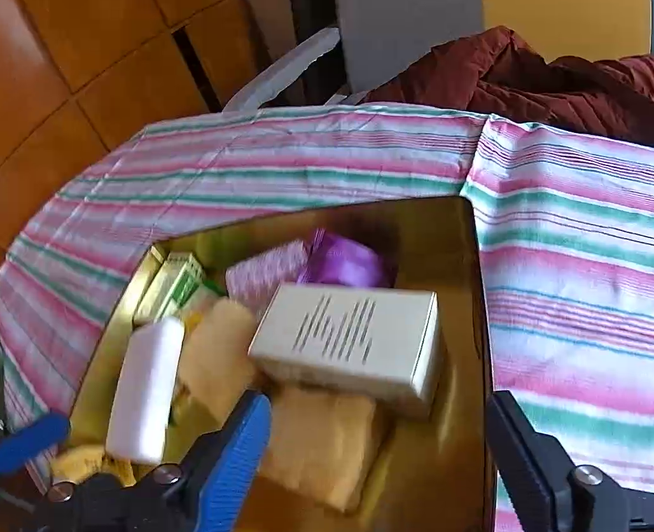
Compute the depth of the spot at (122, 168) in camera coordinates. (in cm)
I'd estimate 66.2 cm.
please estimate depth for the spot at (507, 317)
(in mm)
Depth: 227 mm.
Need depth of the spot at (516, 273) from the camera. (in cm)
That's 24.7 cm.
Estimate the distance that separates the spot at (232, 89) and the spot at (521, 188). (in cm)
Best guess: 120.3 cm.
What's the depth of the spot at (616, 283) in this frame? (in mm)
Maybe 215 mm.
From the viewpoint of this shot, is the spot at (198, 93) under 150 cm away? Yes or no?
yes
